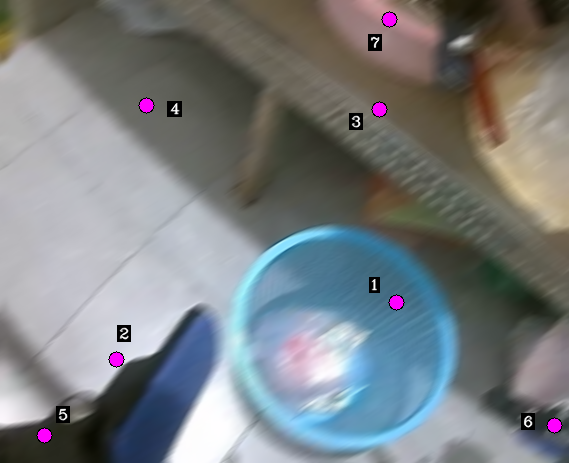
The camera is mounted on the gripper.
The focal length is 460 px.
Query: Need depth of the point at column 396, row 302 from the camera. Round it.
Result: 58 cm, roughly.
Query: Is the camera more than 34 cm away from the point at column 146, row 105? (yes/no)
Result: Yes.
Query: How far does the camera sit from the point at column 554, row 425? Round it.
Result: Maybe 23 cm.
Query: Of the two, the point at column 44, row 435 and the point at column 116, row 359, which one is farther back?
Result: My answer is the point at column 116, row 359.
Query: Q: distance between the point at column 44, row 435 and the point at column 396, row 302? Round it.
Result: Looks like 55 cm.
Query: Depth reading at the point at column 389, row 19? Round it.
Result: It's 36 cm away.
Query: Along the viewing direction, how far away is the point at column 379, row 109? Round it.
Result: Maybe 44 cm.
